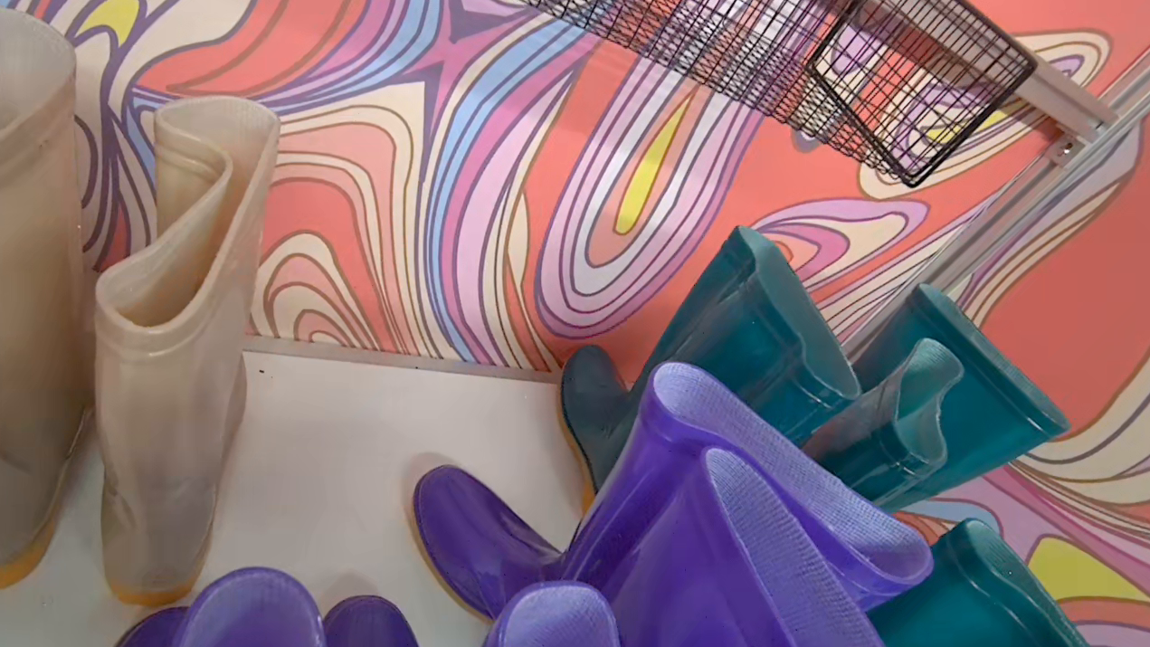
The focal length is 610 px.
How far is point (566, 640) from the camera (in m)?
0.199
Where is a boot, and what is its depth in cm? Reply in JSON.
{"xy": [175, 297], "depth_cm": 22.8}
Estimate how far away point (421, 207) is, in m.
0.546
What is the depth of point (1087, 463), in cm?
64.5
